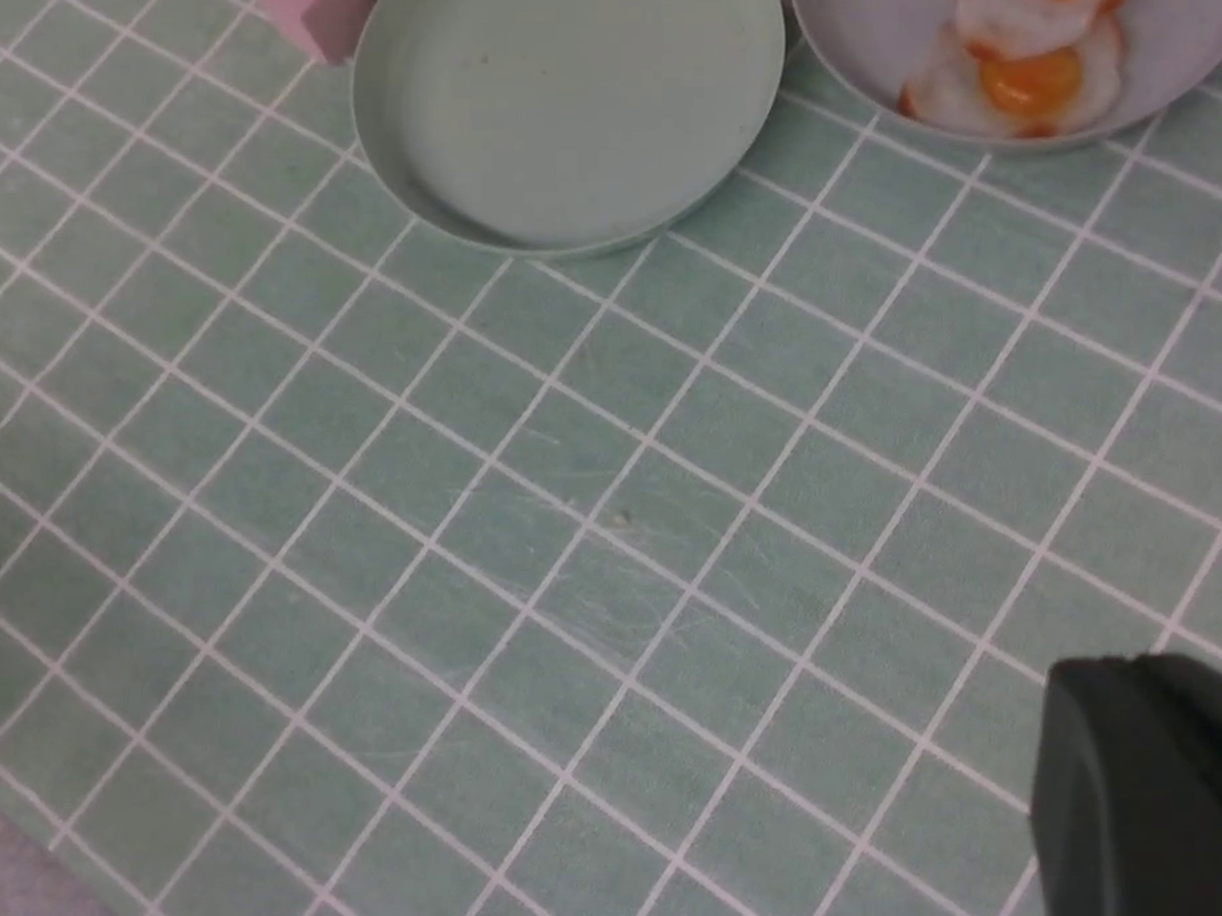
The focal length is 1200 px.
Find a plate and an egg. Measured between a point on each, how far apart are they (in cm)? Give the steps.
Plate: at (569, 76), depth ≈ 53.3 cm
Egg: at (1029, 0), depth ≈ 49.2 cm
Difference in the image plane ≈ 19.0 cm
Depth difference = 53.3 - 49.2 = 4.1 cm
Distance = √(difference in the image plane² + depth difference²) = √(19.0² + 4.1²) = 19.4 cm
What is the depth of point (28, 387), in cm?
52.4
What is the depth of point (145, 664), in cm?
46.8
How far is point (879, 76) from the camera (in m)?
0.51
